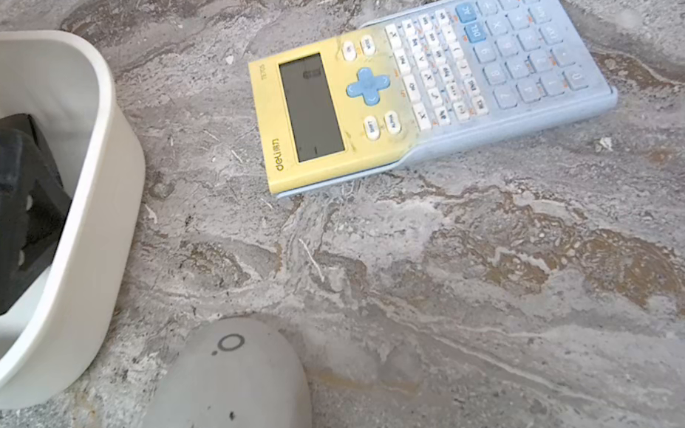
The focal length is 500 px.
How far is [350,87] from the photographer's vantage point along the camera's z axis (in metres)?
0.254

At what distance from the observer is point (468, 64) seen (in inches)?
9.99

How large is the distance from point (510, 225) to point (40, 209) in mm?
212

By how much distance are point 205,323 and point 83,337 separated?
0.054 metres

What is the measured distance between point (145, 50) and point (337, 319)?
7.95 inches

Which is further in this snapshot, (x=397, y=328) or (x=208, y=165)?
(x=208, y=165)

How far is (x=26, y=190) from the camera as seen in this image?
184 mm

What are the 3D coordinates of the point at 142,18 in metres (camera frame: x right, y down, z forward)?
(-0.134, -0.123, 0.313)

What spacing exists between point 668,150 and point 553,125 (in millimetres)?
50

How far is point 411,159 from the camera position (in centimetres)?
24.4

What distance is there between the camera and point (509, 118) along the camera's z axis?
24.1 cm

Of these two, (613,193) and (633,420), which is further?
(613,193)

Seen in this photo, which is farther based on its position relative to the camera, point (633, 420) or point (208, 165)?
point (208, 165)

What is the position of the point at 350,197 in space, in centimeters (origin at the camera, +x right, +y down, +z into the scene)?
(0.2, -0.8, 25.0)

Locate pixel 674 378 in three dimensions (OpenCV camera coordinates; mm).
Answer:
(125, 58, 211)

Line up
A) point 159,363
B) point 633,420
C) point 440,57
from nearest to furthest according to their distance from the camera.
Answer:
1. point 633,420
2. point 159,363
3. point 440,57

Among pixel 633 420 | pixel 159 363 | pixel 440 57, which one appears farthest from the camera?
pixel 440 57

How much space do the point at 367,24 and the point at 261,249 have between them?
0.128m

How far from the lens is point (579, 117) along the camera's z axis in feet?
0.810

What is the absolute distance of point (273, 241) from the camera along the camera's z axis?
0.245 metres

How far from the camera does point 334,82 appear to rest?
259 millimetres

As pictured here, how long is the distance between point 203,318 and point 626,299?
7.24 inches

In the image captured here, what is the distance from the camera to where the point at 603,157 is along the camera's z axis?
0.248m
